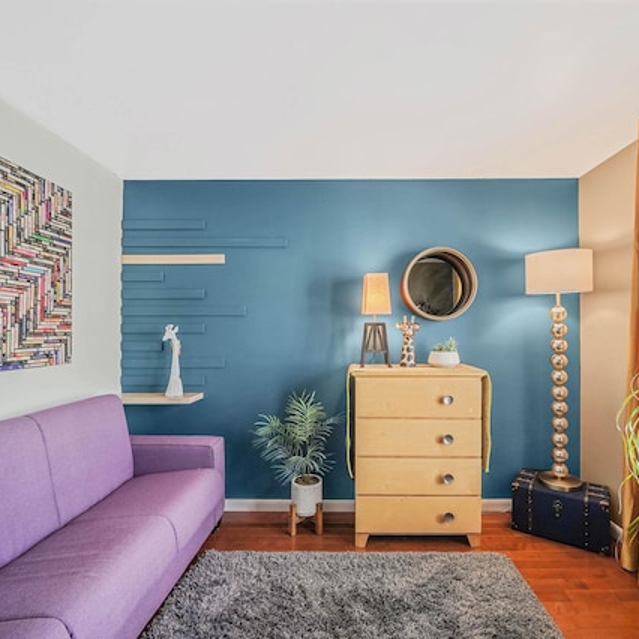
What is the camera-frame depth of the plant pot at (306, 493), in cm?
251.0
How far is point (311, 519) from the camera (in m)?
2.512
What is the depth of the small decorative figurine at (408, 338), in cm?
267.2
